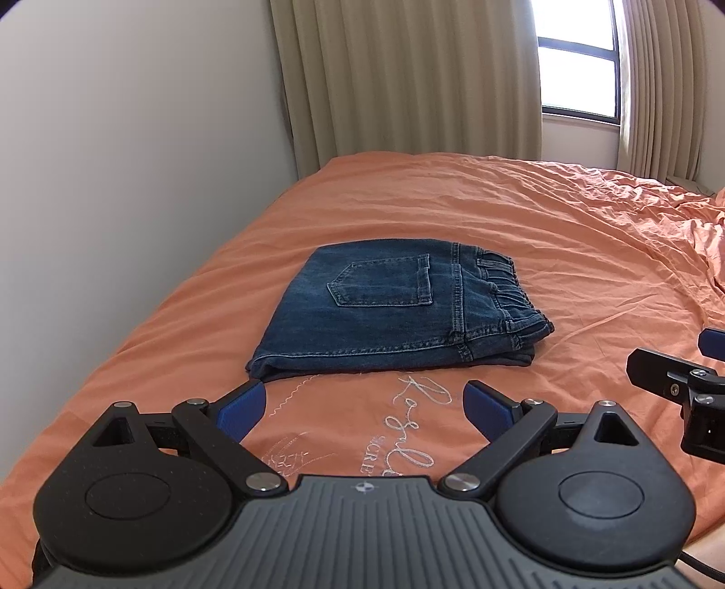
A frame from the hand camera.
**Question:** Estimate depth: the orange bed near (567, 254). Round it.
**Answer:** 53cm

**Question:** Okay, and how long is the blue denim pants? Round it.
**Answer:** 36cm

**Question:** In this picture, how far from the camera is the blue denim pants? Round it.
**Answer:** 43cm

